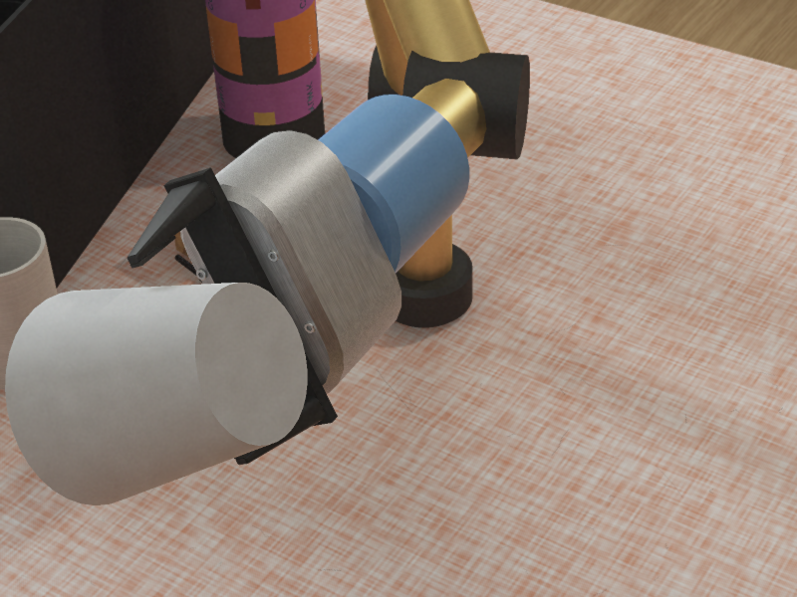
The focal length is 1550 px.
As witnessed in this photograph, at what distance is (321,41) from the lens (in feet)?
4.78

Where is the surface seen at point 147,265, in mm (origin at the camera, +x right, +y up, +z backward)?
(-193, 26, -1198)

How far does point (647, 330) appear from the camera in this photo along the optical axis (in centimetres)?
111.9

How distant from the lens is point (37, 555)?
38.21 inches

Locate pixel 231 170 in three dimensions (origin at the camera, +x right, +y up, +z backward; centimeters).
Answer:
(-6.9, 5.3, -64.1)

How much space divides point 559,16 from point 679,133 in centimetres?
22.5

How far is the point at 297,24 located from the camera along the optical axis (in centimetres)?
122.8

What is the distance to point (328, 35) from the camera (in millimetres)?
1465

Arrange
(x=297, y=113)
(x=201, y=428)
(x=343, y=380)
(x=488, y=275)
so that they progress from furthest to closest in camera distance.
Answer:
1. (x=297, y=113)
2. (x=488, y=275)
3. (x=343, y=380)
4. (x=201, y=428)

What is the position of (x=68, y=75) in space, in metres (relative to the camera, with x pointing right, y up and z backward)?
(-0.243, 0.165, -1.143)

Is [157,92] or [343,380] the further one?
[157,92]

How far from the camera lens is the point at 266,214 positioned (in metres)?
0.62

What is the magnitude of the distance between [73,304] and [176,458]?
0.247ft

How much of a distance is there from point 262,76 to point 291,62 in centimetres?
2.6

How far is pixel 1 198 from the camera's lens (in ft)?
3.69

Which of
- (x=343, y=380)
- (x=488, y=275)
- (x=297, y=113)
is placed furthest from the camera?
(x=297, y=113)

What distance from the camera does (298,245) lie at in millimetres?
630

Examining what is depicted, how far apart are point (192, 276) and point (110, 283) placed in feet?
0.21

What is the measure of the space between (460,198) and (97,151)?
54.6 centimetres

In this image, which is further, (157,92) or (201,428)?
(157,92)

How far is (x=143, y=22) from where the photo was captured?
4.123ft

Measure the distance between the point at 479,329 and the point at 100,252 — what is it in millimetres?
310

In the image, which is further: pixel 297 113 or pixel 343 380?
pixel 297 113
